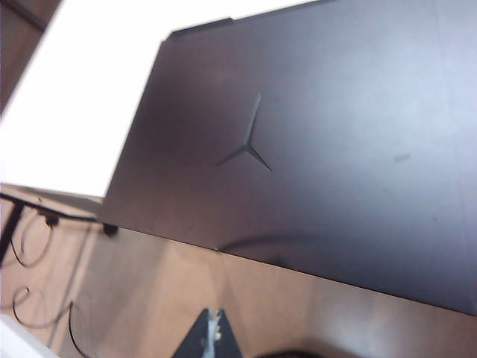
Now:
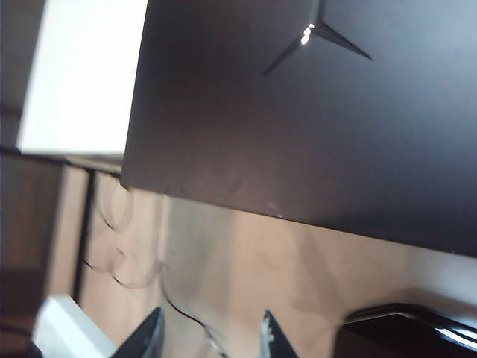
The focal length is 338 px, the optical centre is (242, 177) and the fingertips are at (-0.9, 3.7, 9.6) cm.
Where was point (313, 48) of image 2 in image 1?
[244, 158]
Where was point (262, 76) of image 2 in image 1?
[215, 166]
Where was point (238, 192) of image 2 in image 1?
[190, 232]
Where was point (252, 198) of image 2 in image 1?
[199, 237]
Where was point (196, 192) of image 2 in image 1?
[159, 230]
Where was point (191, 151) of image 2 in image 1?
[162, 203]
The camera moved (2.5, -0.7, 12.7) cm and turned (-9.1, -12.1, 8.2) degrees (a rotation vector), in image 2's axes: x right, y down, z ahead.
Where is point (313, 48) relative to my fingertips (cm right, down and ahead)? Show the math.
In image 1: (244, 158)
Lens distortion: small
With the camera's turn undone = (244, 158) rotated by (9.1, 12.1, -8.2) degrees = (310, 97)
Parallax in y = 97 - 48 = 49 px
Pixels from centre = 97 - 177 = -80 px
Depth = (focal length * move down - pixels from centre * move ahead) / parallax = (338 * (-0.7) - (-80) * 12.7) / 49 = (-236.6 - (-1016)) / 49 = 779.4 / 49 = 15.9 cm
Right of the camera = (x - centre x) * depth / focal length = (313 - 242) * 15.9 / 338 = 3.3 cm
Down from the camera = (y - centre y) * depth / focal length = (48 - 177) * 15.9 / 338 = -6.1 cm
Offset = (right, down, depth) - fingertips = (3.3, -6.1, 15.9) - (-0.9, 3.7, 9.6) = (4.2, -9.8, 6.3) cm
If I closed now, would that point be between the fingertips? no
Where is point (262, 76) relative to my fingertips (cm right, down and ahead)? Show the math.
In image 1: (215, 166)
Lens distortion: small
With the camera's turn undone = (215, 166) rotated by (9.1, 12.1, -8.2) degrees = (281, 110)
Parallax in y = 110 - 76 = 34 px
Pixels from centre = 110 - 177 = -67 px
Depth = (focal length * move down - pixels from centre * move ahead) / parallax = (338 * (-0.7) - (-67) * 12.7) / 34 = (-236.6 - (-850.9)) / 34 = 614.3 / 34 = 18.1 cm
Right of the camera = (x - centre x) * depth / focal length = (262 - 242) * 18.1 / 338 = 1.1 cm
Down from the camera = (y - centre y) * depth / focal length = (76 - 177) * 18.1 / 338 = -5.4 cm
Offset = (right, down, depth) - fingertips = (1.1, -5.4, 18.1) - (-0.9, 3.7, 9.6) = (2.0, -9.1, 8.5) cm
If I closed now, would that point be between the fingertips? no
